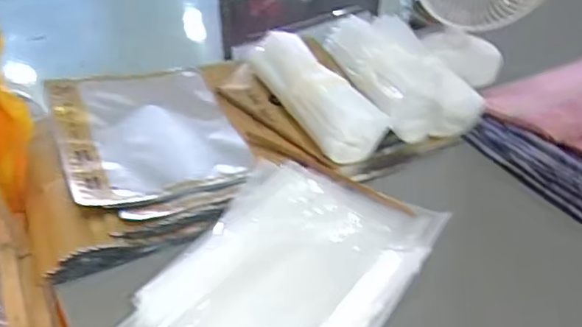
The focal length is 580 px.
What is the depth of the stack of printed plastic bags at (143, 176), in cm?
67.5
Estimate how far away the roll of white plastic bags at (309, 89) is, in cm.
73.0
